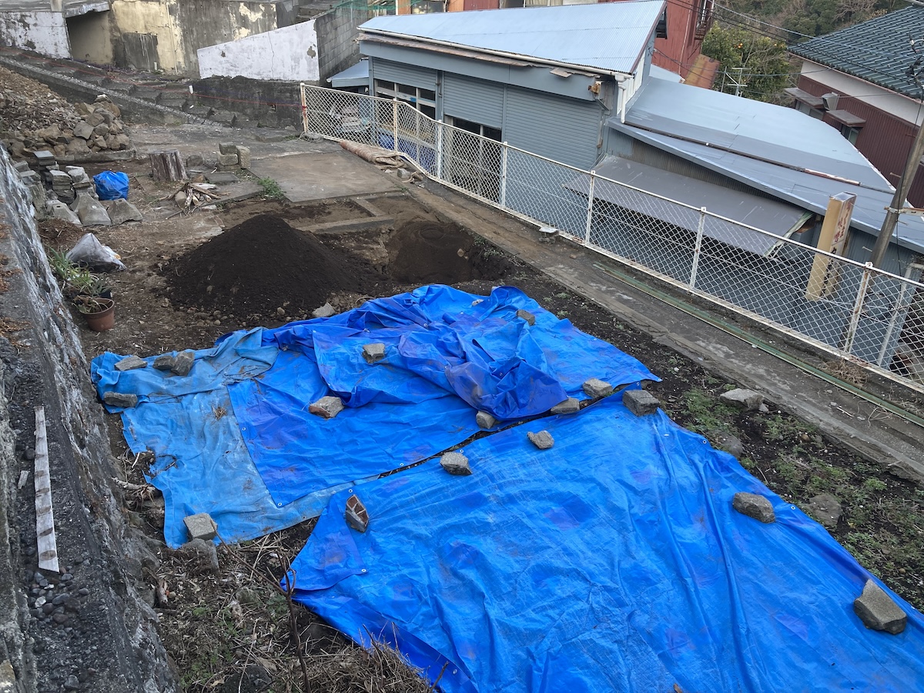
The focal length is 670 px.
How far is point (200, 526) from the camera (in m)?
4.645
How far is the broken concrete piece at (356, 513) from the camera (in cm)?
477.0
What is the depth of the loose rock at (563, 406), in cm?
600.4
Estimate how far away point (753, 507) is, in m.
4.895
